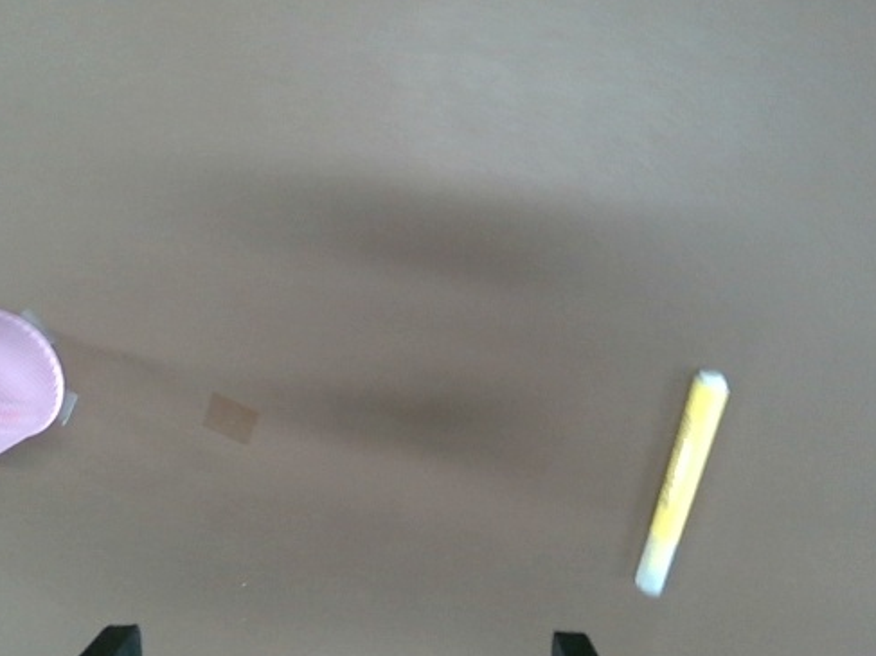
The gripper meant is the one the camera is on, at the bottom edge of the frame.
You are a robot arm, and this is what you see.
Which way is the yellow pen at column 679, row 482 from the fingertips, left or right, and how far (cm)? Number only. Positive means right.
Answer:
16.7
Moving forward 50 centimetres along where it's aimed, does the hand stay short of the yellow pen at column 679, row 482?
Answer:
No
